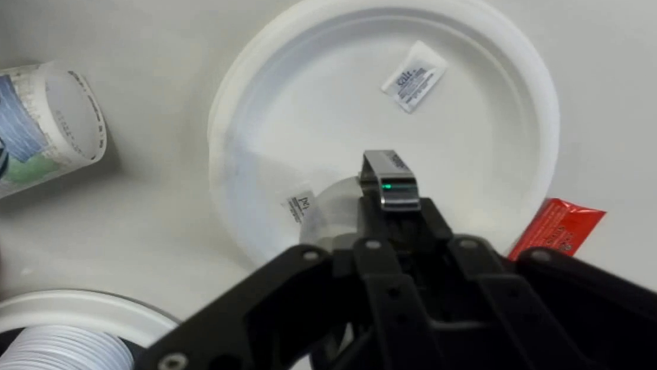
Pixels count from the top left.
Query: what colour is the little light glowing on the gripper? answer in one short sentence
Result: the little light is green.
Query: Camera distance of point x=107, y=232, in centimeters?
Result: Roughly 32 centimetres
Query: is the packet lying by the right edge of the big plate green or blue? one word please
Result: red
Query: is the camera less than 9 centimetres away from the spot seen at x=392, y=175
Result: Nope
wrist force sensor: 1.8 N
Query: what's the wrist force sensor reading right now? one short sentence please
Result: the wrist force sensor reads 1.8 N.
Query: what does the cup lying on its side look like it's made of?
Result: paper or thin card
